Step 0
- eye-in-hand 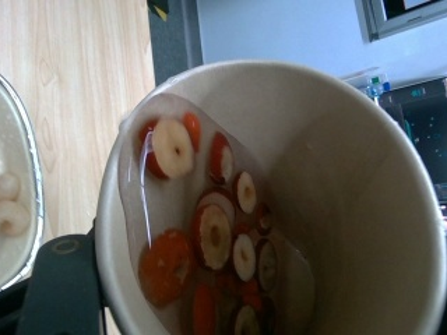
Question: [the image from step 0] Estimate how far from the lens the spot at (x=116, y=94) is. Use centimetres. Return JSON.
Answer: {"value_cm": 43.0}

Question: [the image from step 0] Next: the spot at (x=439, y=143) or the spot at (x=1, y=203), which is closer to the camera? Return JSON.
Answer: {"value": "spot at (x=1, y=203)"}

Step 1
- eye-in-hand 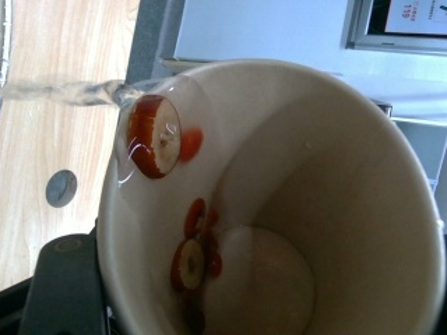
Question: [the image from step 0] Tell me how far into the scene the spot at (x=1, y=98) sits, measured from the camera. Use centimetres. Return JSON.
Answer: {"value_cm": 18.4}

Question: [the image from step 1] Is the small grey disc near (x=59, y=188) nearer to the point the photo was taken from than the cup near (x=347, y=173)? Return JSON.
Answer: {"value": false}

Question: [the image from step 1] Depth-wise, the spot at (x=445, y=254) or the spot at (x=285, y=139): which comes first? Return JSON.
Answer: {"value": "spot at (x=445, y=254)"}

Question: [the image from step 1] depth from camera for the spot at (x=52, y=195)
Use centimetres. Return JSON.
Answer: {"value_cm": 37.4}

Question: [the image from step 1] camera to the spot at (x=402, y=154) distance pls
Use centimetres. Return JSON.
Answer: {"value_cm": 7.6}

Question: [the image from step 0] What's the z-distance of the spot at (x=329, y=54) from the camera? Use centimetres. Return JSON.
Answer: {"value_cm": 136.4}

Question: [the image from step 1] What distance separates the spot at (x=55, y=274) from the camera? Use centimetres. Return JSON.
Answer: {"value_cm": 6.0}

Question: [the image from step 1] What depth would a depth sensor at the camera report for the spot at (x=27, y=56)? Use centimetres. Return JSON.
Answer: {"value_cm": 31.0}

